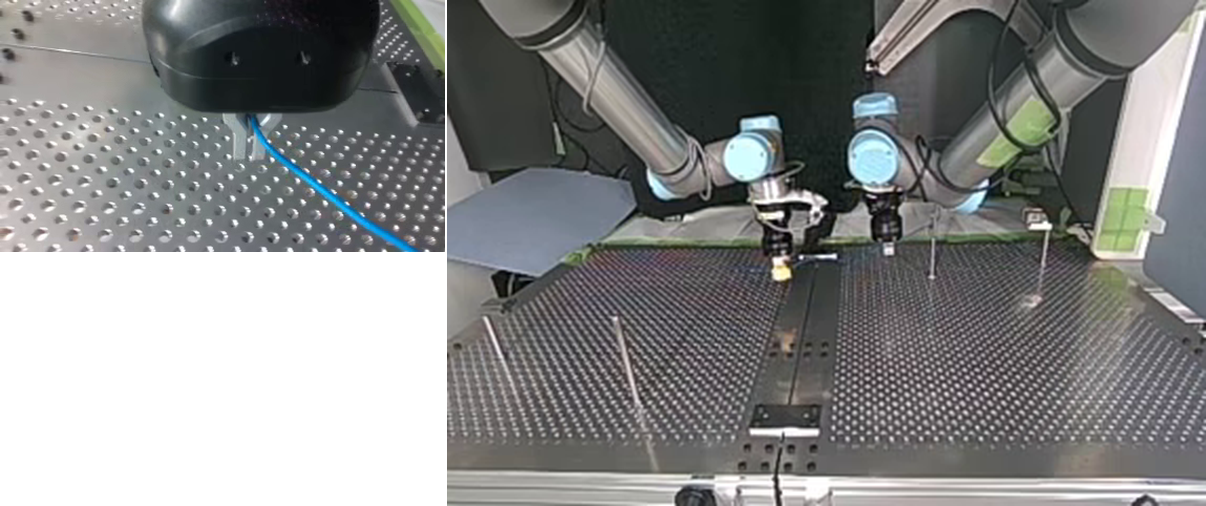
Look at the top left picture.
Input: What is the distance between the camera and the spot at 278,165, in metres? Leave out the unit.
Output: 0.283
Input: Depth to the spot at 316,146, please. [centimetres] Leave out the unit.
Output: 30.5
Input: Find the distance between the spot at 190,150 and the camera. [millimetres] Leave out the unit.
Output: 272
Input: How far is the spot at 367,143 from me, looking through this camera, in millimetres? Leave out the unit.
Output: 325
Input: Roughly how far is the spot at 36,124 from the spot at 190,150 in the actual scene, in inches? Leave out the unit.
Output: 4.9
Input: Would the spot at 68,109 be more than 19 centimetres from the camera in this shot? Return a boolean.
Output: true
